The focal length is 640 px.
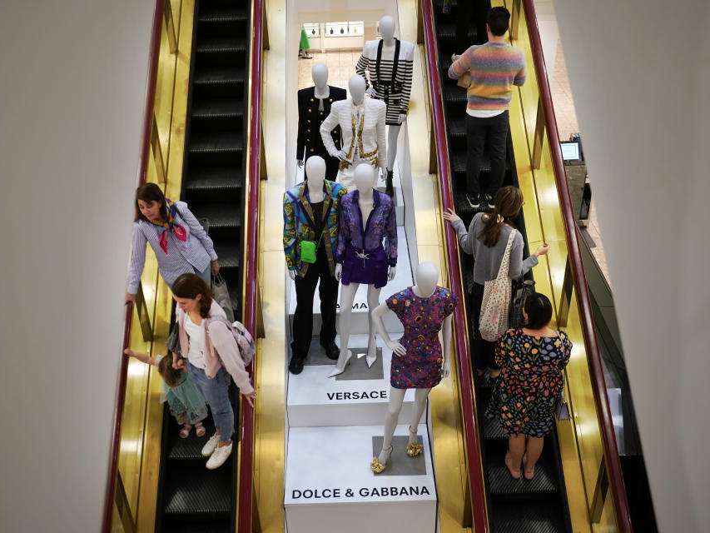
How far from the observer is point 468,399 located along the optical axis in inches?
163

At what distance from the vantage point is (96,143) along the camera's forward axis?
12.6 feet

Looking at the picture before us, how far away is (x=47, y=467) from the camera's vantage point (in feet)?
10.3

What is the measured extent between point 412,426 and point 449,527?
75 centimetres

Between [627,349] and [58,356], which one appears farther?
[627,349]

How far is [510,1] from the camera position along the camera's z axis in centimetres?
613

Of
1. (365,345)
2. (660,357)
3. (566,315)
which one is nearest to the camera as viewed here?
(660,357)

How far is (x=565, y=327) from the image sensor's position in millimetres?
4583

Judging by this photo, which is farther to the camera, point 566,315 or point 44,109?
point 566,315

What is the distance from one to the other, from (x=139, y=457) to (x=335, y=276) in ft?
6.07

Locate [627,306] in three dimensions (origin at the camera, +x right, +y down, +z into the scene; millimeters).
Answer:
(1801, 267, 4223)

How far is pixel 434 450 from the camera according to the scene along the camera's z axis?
4800mm

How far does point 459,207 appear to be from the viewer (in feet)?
17.5

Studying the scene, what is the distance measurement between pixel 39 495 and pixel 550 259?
11.7 ft

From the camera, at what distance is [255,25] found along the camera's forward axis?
592cm

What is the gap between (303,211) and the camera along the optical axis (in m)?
4.61

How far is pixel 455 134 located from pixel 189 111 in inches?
97.1

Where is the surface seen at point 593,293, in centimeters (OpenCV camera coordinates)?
(278, 32, 747)

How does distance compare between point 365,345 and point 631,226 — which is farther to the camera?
point 365,345

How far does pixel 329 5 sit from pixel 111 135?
251 inches

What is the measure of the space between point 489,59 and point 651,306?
2.10m

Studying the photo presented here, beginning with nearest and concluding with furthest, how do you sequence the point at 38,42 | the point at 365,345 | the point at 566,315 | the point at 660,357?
1. the point at 38,42
2. the point at 660,357
3. the point at 566,315
4. the point at 365,345

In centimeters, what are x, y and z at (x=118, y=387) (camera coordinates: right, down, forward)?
(-142, 73, 388)
